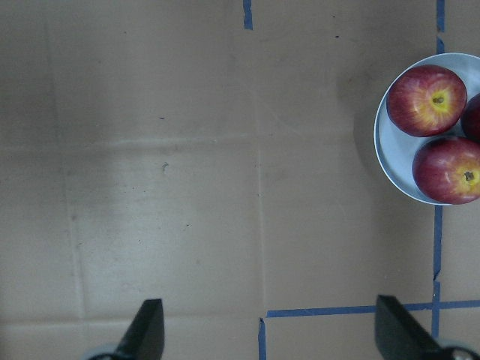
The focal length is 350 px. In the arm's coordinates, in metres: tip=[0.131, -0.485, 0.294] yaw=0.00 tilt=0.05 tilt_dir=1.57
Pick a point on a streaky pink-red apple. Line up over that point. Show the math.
Streaky pink-red apple: at (427, 97)
Going straight down, the gripper lands at: (253, 212)
Gap right in the image ≈ 0.184 m
Gap up in the image ≈ 0.129 m
Image right, in the arm's axes = (cos(yaw), sin(yaw)) = (cos(0.00), sin(0.00)) = (1.000, 0.000)
Image up, in the arm's axes = (-sin(yaw), cos(yaw)) = (0.000, 1.000)
Move = gap right · image right + gap up · image up = 0.184 · (1.000, 0.000) + 0.129 · (0.000, 1.000) = (0.184, 0.129) m
Goal = tip + move = (0.131, -0.485) + (0.184, 0.129) = (0.315, -0.356) m
Length of the move = √(0.184² + 0.129²) = 0.225 m
Lined up to begin with (within 0.02 m)? 0.225 ≥ 0.02, so no
